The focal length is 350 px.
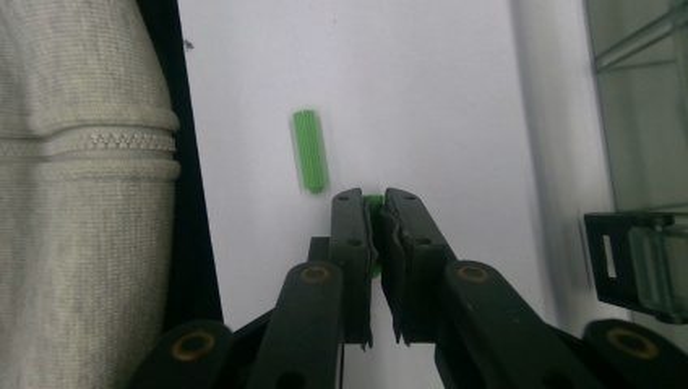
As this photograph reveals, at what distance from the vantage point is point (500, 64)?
0.113 m

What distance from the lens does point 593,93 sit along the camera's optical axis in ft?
0.369

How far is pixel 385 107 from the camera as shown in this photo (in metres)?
0.113

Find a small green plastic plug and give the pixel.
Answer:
(374,201)

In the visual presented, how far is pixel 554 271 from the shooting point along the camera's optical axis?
112 millimetres

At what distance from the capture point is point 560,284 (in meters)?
0.112

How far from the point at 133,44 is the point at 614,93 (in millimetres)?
174

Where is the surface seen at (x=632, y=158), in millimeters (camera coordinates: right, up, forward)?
(92, 12, 112)

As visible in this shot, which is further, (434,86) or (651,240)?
(434,86)

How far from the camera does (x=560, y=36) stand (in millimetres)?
113

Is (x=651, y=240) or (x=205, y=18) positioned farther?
(x=205, y=18)

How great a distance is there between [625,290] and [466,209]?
4.6 cm

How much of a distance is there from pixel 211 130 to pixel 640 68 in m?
0.139

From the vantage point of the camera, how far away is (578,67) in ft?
0.371

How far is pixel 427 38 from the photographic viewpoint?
4.47 inches

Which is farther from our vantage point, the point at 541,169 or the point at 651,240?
the point at 541,169

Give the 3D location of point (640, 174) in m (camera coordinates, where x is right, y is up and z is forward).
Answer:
(0.095, 0.006, 0.112)
